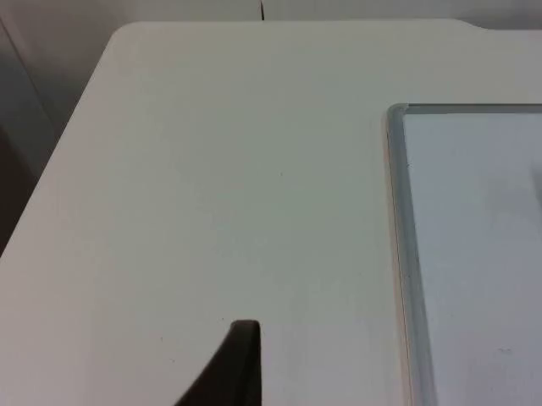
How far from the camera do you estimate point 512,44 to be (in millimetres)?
676

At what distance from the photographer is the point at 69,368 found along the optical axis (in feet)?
1.337

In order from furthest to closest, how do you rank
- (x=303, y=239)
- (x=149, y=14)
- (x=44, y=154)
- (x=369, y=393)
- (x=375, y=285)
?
(x=44, y=154)
(x=149, y=14)
(x=303, y=239)
(x=375, y=285)
(x=369, y=393)

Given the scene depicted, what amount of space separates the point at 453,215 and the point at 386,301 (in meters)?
0.118

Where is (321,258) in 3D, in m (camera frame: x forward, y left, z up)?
(0.467, -0.042, -0.042)

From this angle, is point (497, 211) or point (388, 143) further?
point (388, 143)

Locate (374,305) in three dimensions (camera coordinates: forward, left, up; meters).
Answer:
(0.432, -0.083, -0.078)

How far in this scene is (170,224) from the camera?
0.501 metres

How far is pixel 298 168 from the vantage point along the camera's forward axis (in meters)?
0.544

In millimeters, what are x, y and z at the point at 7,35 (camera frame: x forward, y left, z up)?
(784, 400, 266)

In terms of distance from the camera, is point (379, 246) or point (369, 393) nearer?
point (369, 393)

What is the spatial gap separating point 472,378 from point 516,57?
1.460 ft

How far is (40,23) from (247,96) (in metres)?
0.364

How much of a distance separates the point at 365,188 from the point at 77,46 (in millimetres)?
526

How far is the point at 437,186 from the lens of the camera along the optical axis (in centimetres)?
51.5

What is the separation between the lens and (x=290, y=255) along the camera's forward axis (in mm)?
471

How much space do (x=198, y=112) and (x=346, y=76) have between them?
0.190 metres

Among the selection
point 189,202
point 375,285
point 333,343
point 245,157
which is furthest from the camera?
point 245,157

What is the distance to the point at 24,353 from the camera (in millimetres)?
417

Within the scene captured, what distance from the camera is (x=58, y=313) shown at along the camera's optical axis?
1.445 feet

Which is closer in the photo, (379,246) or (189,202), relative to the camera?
(379,246)

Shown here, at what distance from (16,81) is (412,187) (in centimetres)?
66.7

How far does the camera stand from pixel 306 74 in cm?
65.4
